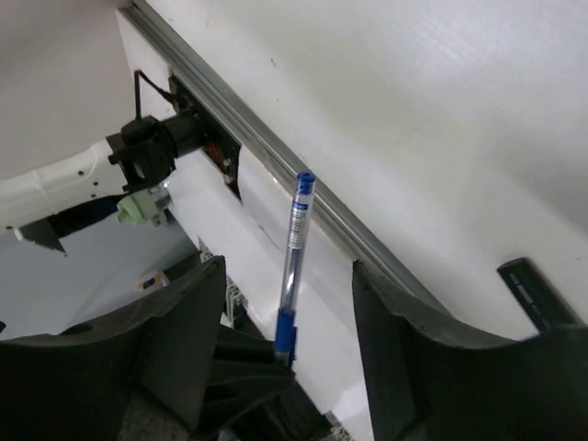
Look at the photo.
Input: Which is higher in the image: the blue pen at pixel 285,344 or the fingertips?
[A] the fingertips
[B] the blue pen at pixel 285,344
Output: [A] the fingertips
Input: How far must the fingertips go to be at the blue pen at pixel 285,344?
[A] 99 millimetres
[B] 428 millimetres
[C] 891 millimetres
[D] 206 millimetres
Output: [A] 99 millimetres
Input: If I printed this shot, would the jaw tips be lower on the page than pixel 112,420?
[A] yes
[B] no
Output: [B] no
